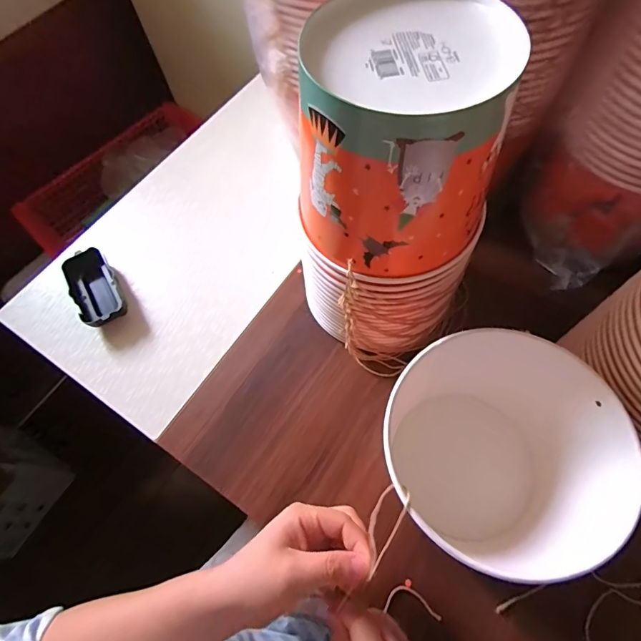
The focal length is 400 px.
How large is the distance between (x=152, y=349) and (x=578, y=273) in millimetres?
509

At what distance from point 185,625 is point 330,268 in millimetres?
287

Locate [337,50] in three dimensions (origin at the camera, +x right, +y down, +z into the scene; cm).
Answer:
(1.0, -16.8, 24.6)

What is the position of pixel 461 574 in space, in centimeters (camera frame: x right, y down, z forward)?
(12.4, 22.5, 35.1)

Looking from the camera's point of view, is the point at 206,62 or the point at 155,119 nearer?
the point at 155,119

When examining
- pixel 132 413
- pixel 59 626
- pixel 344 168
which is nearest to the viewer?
pixel 344 168

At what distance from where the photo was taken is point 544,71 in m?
0.336

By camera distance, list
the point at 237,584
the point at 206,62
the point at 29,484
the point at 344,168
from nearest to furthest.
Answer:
the point at 344,168
the point at 237,584
the point at 29,484
the point at 206,62

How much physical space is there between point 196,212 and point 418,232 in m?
0.399

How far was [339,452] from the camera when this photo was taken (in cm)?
40.1

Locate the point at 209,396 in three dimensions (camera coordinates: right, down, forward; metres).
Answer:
(-0.120, 0.083, 0.433)

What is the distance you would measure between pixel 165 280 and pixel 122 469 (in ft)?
3.151

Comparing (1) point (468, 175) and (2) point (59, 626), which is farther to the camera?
(2) point (59, 626)

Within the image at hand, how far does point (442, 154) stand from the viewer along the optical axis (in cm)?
22.4

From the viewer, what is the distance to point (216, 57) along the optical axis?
3.805 ft

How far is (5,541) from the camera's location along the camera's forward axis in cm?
97.6

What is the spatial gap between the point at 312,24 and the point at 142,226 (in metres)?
0.402

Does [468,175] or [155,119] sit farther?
[155,119]

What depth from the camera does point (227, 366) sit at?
448 mm

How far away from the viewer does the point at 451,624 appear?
340 millimetres

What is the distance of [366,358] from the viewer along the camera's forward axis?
43.8cm

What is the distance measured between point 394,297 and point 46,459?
107.8 cm

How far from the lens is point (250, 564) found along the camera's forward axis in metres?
0.276
